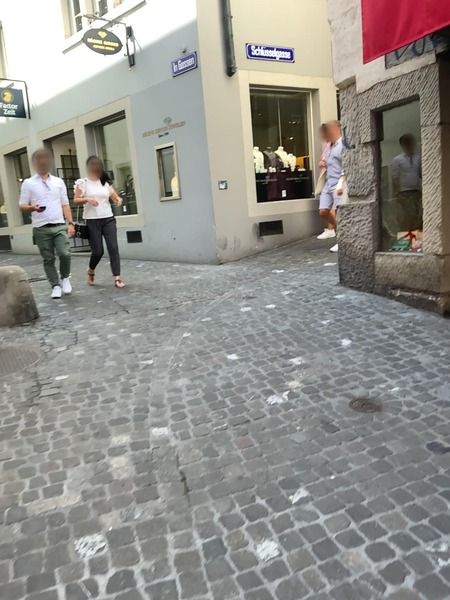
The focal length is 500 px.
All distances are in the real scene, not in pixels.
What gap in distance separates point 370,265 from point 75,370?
286 centimetres

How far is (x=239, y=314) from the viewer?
4645mm

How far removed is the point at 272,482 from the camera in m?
2.13

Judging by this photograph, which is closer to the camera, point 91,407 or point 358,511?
point 358,511

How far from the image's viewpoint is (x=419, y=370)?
315 cm

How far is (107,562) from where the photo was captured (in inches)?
68.6

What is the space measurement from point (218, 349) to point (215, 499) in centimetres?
180

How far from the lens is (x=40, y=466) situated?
2344mm

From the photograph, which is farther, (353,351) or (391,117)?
(391,117)

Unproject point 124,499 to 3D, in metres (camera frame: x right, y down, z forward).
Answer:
(-0.42, 0.84, 2.09)

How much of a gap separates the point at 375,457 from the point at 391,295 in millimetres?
2646

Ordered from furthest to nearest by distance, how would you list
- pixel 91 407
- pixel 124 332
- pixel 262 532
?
pixel 124 332, pixel 91 407, pixel 262 532

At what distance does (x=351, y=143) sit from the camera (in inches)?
186

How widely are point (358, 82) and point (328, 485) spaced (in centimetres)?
370

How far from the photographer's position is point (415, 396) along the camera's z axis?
9.22 feet

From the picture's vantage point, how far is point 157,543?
1.82 meters

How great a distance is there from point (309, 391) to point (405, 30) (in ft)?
7.39

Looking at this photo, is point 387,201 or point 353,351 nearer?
point 353,351

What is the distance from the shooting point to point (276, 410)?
2.77m

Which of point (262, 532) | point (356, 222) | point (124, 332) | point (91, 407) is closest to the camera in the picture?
point (262, 532)

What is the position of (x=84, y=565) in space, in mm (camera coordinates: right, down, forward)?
(-491, 924, 1735)

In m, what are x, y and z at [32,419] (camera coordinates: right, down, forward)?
(-1.09, 0.68, 2.82)

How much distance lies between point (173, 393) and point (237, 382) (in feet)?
1.34
